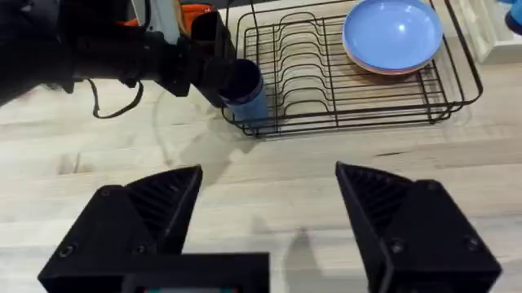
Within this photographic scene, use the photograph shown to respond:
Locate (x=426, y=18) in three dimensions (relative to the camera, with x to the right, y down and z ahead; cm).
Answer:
(30.4, -23.2, 55.9)

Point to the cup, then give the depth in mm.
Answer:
(243, 91), 467 mm

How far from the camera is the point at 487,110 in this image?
520 millimetres

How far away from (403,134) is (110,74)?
0.464 m

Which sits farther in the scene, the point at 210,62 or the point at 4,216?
the point at 4,216

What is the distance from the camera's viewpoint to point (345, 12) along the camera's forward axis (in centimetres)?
65.7

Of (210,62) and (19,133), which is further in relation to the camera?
(19,133)

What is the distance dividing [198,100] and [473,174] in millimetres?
519

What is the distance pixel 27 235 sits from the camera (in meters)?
0.562

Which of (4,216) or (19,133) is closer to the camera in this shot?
(4,216)

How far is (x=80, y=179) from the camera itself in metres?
0.595

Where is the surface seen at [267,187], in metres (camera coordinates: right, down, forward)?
(0.006, 0.080, 0.526)

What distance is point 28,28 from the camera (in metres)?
0.253

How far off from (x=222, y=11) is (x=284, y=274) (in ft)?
1.991

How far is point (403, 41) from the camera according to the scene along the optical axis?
0.568m

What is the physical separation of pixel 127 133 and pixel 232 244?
327mm

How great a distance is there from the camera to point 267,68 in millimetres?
630

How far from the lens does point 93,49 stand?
287 millimetres
